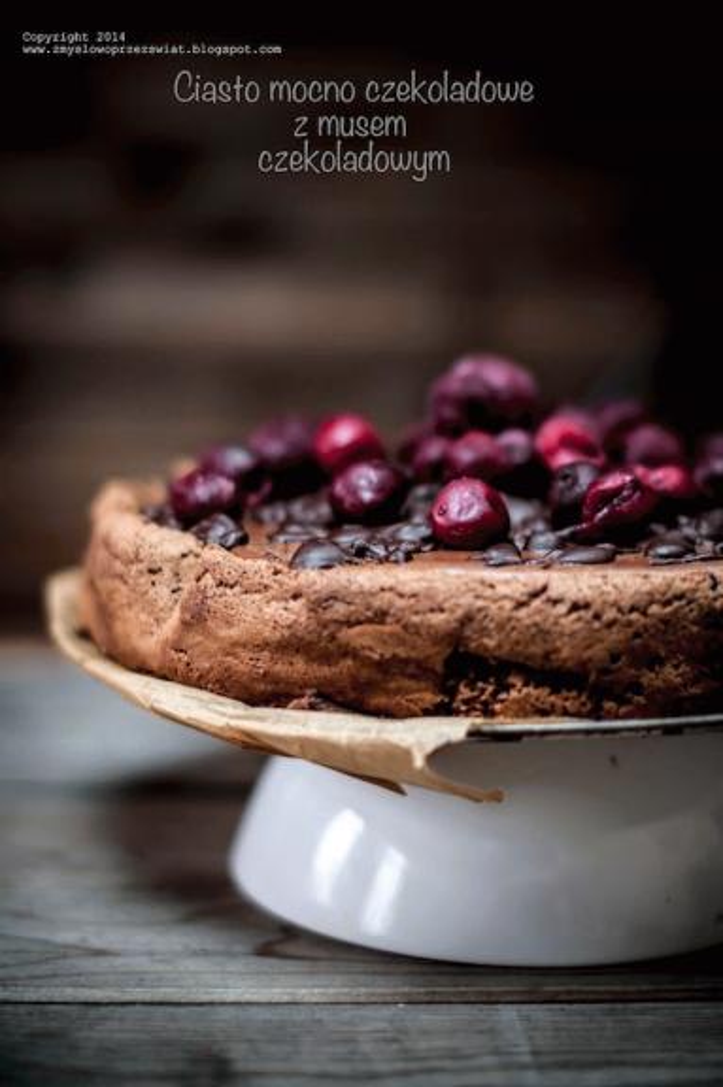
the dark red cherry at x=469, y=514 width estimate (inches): 0.7
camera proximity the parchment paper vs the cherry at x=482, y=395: parchment paper
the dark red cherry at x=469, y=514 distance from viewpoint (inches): 19.4
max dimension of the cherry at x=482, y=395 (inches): 1.1
